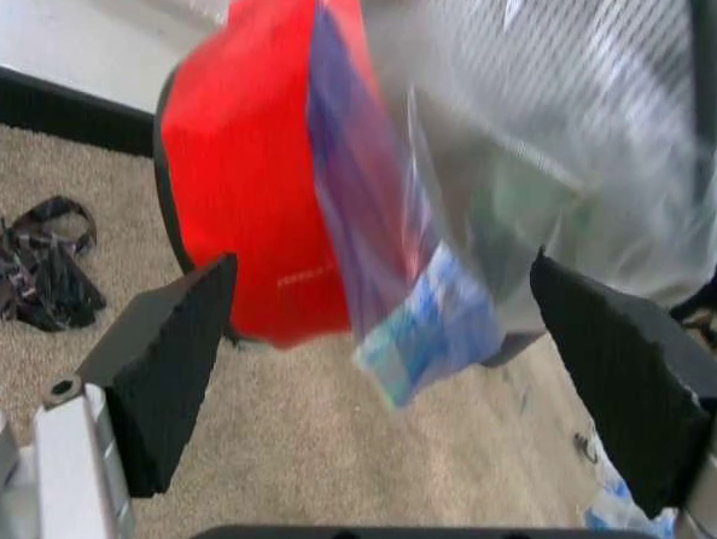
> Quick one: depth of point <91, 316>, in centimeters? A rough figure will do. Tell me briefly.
Along the camera's viewing axis, point <91, 316> is 37 cm out.
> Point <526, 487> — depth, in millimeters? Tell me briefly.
Measured from the camera, point <526, 487> is 739 mm away.
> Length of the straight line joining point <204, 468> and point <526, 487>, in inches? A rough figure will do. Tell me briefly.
The real-world distance between point <204, 468> and point <526, 487> is approximately 24 in.
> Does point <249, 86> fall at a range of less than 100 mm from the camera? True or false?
False.
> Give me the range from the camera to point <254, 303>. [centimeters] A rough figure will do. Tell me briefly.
Point <254, 303> has a depth from the camera of 23 cm.
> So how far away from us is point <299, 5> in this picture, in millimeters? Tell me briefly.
The depth of point <299, 5> is 178 mm.
